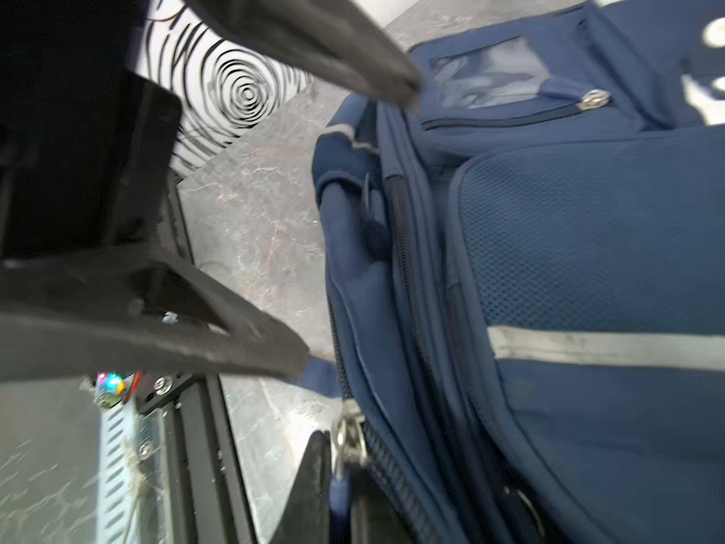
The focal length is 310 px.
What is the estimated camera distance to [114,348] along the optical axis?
61mm

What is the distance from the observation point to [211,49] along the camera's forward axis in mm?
458

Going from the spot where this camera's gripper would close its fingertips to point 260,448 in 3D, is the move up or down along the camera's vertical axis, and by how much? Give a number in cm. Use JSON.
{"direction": "down", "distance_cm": 7.5}

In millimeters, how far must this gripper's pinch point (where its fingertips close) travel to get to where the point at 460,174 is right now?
119

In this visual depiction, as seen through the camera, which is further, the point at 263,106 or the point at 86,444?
the point at 263,106

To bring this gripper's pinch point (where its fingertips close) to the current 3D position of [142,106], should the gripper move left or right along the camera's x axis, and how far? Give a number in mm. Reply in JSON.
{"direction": "left", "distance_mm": 57}

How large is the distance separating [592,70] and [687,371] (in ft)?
0.685

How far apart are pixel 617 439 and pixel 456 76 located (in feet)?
0.870

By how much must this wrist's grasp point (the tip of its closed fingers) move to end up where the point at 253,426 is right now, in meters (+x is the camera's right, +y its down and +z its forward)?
(-0.078, 0.064, 0.140)

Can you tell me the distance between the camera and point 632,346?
0.097m

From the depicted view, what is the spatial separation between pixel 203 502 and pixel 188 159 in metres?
0.511

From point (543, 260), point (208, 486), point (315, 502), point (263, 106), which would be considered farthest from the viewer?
point (263, 106)

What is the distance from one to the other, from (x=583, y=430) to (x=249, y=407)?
228mm

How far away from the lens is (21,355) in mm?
55

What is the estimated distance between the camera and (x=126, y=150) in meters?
0.086

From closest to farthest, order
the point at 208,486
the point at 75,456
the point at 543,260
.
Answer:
the point at 543,260 → the point at 208,486 → the point at 75,456

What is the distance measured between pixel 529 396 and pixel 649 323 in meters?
0.046

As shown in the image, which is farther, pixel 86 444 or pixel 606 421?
pixel 86 444

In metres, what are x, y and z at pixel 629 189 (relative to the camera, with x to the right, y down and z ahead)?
(0.107, -0.031, 0.133)

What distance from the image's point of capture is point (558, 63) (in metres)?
0.236

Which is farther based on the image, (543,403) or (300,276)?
(300,276)

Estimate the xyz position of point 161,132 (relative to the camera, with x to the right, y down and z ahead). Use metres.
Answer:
(-0.069, -0.044, 0.097)

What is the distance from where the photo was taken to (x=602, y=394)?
0.297 feet

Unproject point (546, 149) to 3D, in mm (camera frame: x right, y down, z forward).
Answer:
(85, -54, 149)

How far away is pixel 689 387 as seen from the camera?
0.091m

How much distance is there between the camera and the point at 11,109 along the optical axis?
56 millimetres

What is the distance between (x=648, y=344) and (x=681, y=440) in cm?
2.3
